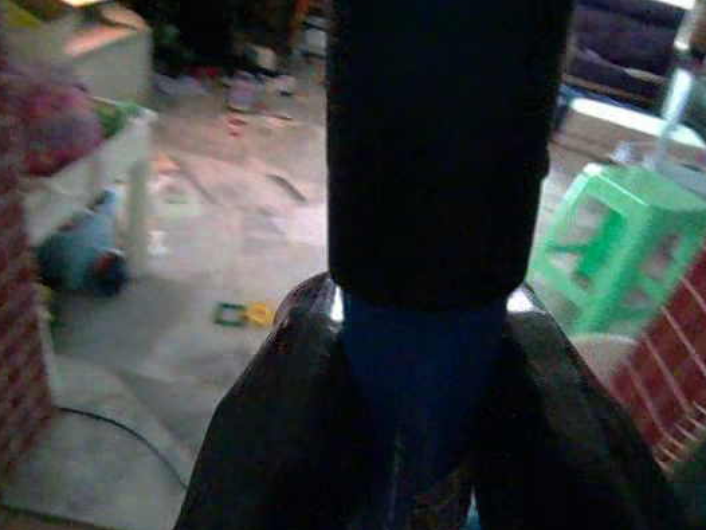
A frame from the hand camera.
| camera depth of the surface at 128,149 | 1.10m |
| range the surface at 90,142 to the surface at 54,216 | 0.15m |
| the surface at 90,142 depth from viewpoint | 0.95m |
| farther target (the surface at 54,216, the surface at 497,388) | The surface at 54,216 |
| the surface at 75,413 vs the surface at 679,369 farther | The surface at 75,413 |
| real distance the surface at 75,413 to the surface at 128,149 | 0.51m |
